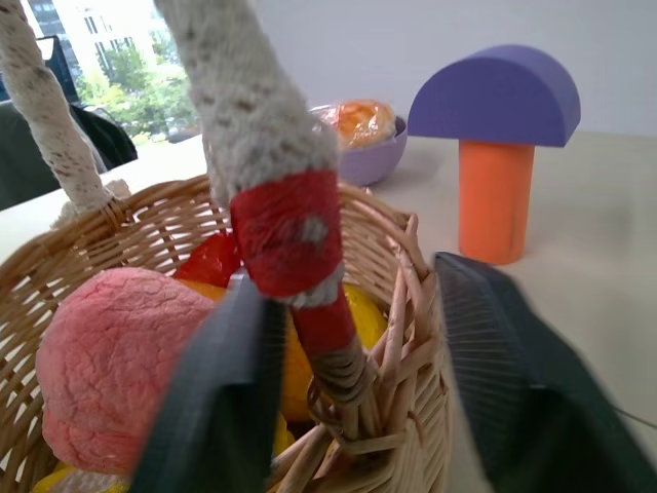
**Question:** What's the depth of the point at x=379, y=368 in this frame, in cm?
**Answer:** 9.2 cm

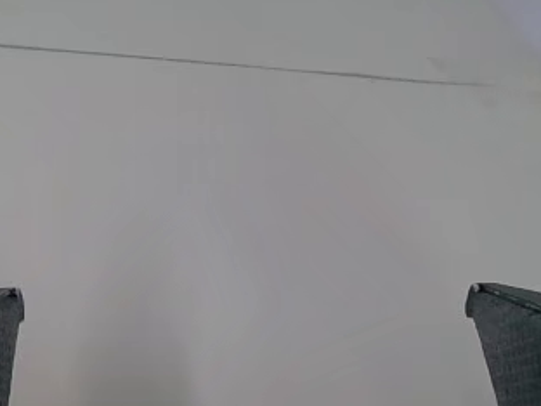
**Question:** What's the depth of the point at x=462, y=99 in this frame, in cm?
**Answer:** 31.9 cm

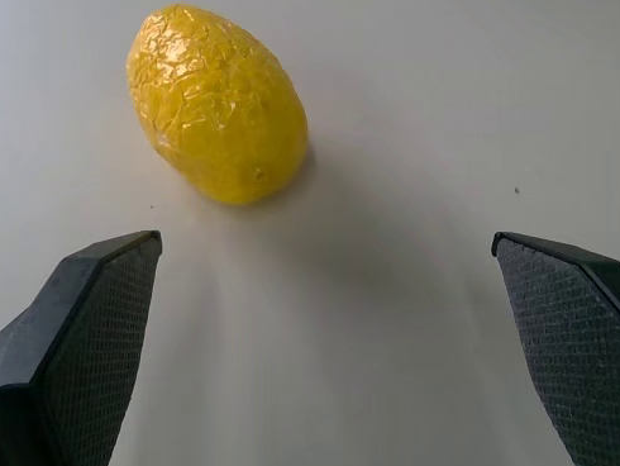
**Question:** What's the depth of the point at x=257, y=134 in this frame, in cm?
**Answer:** 13.9 cm

